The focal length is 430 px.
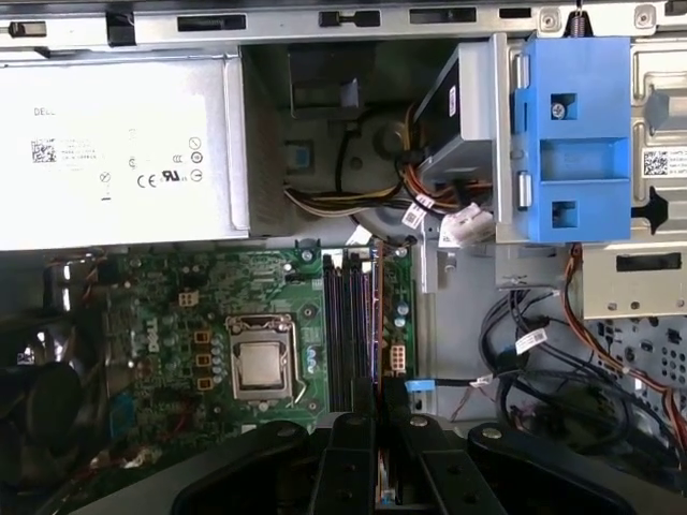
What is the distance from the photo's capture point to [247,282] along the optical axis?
32.7 cm

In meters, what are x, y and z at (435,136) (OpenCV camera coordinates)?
(0.050, -0.068, 0.231)

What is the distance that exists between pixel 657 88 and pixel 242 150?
0.179 meters

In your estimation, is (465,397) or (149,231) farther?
(465,397)

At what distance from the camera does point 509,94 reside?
0.179 metres

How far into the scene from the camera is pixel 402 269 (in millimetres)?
329

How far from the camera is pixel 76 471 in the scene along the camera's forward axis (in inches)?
9.76

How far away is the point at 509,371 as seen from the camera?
31.4 cm

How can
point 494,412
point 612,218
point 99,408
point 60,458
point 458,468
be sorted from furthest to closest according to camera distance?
point 494,412, point 99,408, point 60,458, point 612,218, point 458,468

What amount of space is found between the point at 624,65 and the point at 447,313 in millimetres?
218

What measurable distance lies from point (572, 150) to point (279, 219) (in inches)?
6.63

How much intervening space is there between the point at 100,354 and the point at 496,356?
29.4cm

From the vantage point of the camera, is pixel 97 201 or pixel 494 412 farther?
pixel 494 412

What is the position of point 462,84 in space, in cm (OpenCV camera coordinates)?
(5.0, -7.5, 17.9)

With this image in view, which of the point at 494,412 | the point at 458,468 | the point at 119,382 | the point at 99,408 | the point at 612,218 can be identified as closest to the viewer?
the point at 458,468

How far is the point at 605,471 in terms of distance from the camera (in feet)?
0.289

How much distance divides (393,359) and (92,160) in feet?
0.768

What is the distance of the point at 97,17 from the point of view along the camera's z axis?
0.545 ft

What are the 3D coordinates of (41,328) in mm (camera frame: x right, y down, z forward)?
(-160, 35, 222)

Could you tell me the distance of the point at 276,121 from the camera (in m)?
0.299

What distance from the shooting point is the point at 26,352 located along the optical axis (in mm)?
211

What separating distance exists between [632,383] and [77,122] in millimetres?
372
